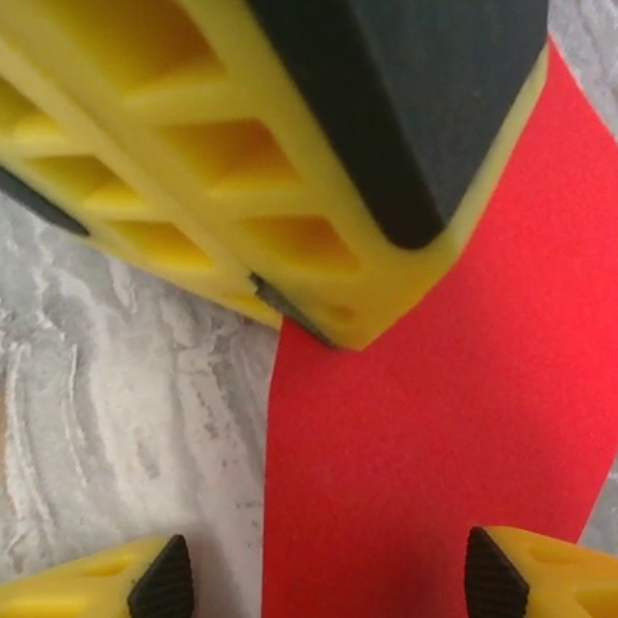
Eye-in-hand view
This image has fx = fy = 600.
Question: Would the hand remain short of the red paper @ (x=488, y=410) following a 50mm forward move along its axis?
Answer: no

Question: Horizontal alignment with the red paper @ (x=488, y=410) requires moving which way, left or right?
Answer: Easy: right.

